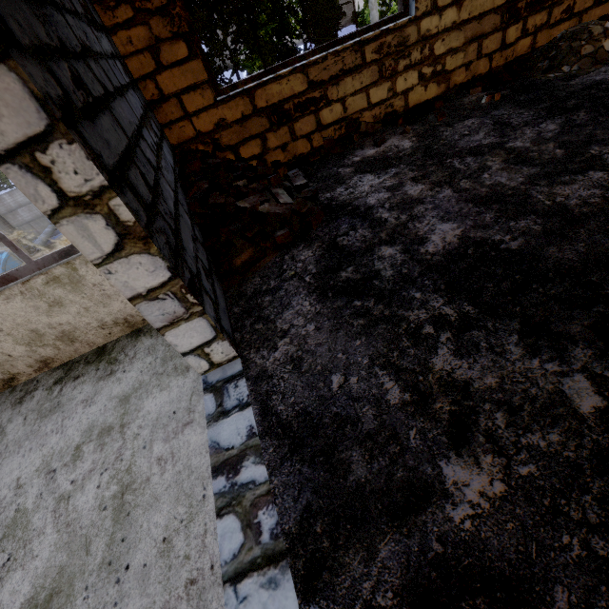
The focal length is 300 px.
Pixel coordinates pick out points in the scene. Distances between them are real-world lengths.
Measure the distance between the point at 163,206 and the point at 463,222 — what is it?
2.31m

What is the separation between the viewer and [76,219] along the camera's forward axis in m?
1.34

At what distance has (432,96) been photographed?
4.82m

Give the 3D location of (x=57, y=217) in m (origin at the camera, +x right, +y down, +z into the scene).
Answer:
(-1.07, -0.38, 1.32)

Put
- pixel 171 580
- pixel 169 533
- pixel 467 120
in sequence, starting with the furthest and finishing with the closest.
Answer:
pixel 467 120 > pixel 169 533 > pixel 171 580

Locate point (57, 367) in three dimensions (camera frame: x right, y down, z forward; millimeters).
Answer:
(-2241, 574, 2764)

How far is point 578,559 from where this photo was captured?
1071 mm

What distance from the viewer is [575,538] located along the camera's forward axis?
3.64 ft

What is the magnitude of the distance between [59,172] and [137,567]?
182cm

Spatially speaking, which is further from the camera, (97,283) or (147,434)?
(97,283)

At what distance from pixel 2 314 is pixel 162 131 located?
2.68m

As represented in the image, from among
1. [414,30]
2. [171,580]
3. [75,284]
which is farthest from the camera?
[414,30]

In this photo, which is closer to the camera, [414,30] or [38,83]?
[38,83]

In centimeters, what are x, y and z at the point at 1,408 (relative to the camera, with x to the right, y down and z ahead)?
(-258, 89, 259)

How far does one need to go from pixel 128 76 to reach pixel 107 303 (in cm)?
249

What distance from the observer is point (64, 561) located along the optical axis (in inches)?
62.1

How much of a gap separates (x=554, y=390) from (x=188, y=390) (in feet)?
6.97

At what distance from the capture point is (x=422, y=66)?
4.51 metres

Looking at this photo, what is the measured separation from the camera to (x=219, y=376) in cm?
212

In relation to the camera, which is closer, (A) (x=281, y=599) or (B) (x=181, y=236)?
(A) (x=281, y=599)

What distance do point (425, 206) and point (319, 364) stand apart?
1.87 meters

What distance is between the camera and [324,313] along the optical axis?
7.39ft

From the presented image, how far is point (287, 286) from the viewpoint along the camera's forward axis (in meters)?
2.59
